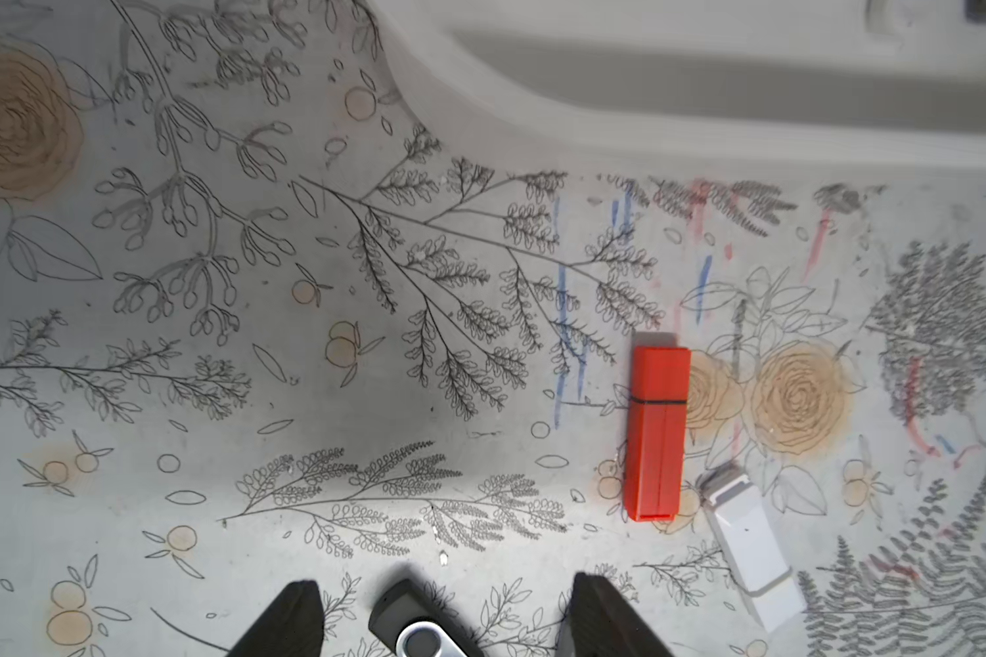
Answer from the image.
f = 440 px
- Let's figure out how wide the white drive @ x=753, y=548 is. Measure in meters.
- About 0.019 m.
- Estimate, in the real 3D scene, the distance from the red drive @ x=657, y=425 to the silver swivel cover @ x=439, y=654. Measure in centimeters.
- About 9.9 cm.
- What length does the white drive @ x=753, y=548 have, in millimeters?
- About 64 mm.
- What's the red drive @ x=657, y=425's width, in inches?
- About 0.8 in.
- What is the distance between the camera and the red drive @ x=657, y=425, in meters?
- About 0.145 m.
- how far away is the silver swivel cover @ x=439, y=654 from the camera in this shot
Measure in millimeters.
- About 141 mm.
